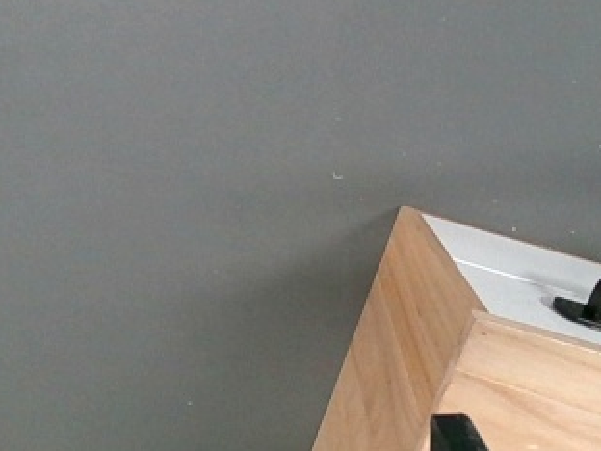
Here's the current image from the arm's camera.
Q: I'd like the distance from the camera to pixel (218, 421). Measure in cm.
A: About 64.4 centimeters from the camera.
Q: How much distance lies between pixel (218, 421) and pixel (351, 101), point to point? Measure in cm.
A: Roughly 29.3 centimeters in a straight line.
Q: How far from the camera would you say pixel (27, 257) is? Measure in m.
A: Close to 0.589 meters.
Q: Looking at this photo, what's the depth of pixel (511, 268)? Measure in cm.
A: 50.4 centimeters or so.
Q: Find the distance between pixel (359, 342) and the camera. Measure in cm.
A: About 60.0 centimeters from the camera.
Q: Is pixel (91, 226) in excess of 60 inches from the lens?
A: No.
